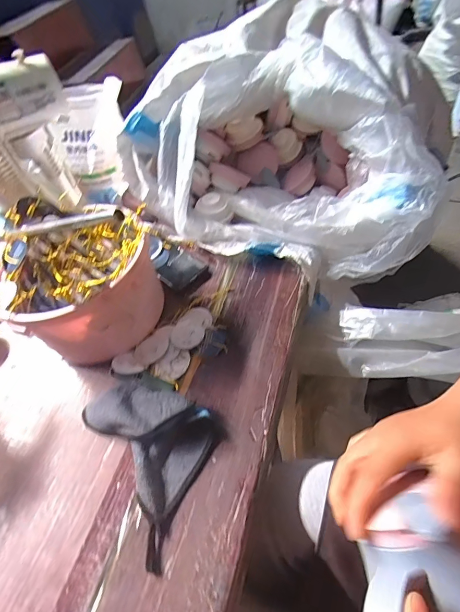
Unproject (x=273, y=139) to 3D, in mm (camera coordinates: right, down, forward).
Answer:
(90, -344, 758)

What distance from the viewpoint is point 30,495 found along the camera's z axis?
43.6cm

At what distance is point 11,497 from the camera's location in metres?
0.440

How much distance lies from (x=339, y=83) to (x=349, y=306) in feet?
1.078

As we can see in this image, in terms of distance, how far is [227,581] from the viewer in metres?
0.340

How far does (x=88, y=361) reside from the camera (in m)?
0.524

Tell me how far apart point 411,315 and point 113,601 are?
498 mm

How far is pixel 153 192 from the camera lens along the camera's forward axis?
25.92 inches

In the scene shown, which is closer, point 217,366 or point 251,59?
point 217,366

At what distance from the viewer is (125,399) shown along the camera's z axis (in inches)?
17.80

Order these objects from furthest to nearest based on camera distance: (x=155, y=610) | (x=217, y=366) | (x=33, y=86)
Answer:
(x=33, y=86) → (x=217, y=366) → (x=155, y=610)

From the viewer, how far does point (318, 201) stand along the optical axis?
1.857 feet

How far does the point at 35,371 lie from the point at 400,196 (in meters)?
0.622

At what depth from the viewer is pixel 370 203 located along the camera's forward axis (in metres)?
0.575

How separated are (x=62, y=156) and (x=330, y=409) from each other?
1663 mm

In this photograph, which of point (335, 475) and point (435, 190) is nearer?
point (335, 475)

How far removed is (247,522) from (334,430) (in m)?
0.293

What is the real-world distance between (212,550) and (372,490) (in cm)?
19.7

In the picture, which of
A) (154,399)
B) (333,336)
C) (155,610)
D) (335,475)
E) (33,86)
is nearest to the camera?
(335,475)

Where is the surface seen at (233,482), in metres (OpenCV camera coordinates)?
(0.004, 0.199, 0.400)

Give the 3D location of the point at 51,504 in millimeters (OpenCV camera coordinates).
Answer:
(-210, 235, 423)

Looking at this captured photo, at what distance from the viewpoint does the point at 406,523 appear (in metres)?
0.231

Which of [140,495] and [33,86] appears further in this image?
[33,86]
